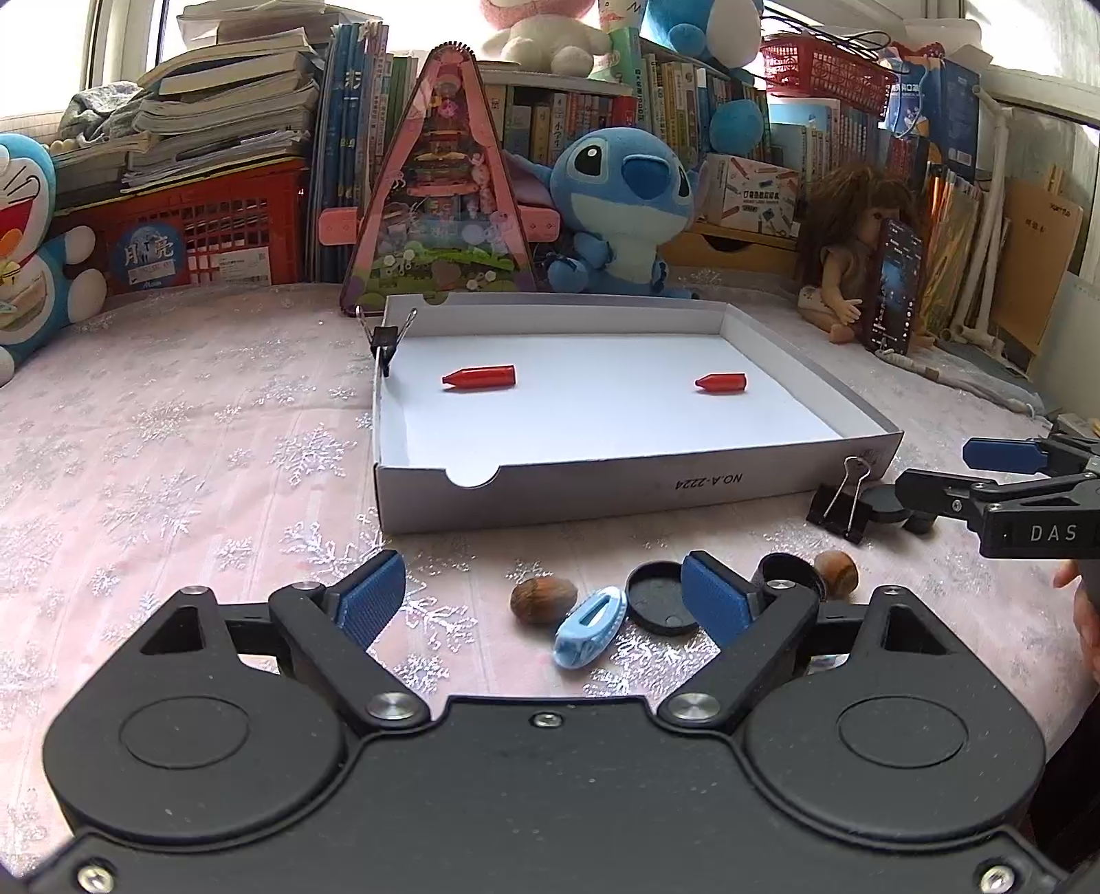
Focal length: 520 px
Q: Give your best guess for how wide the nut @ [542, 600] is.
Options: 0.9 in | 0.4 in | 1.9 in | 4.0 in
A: 0.9 in
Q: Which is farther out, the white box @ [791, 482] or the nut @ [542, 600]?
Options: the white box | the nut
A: the white box
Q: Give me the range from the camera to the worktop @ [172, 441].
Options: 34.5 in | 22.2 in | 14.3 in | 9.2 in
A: 9.2 in
